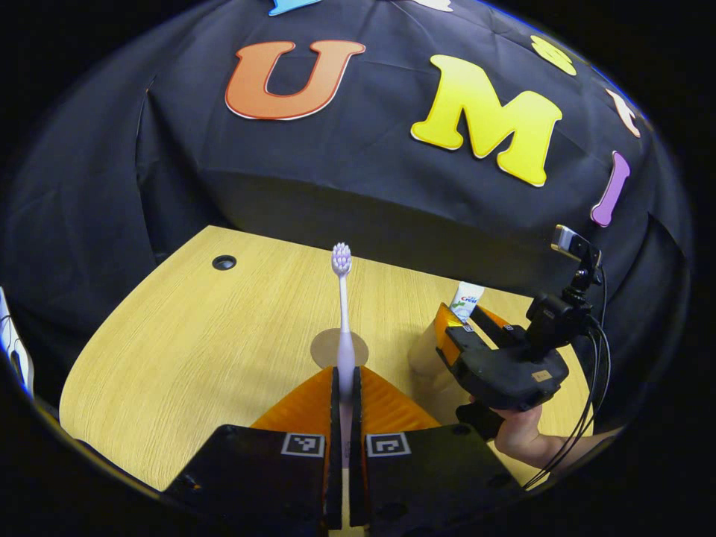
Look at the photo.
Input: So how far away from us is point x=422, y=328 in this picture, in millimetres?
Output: 438mm.
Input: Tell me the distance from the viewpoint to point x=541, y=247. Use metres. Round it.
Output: 0.53m.
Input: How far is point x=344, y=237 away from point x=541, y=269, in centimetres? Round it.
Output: 61cm.
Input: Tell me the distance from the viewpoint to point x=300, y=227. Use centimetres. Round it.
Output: 57cm.
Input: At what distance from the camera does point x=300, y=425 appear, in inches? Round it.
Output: 3in.
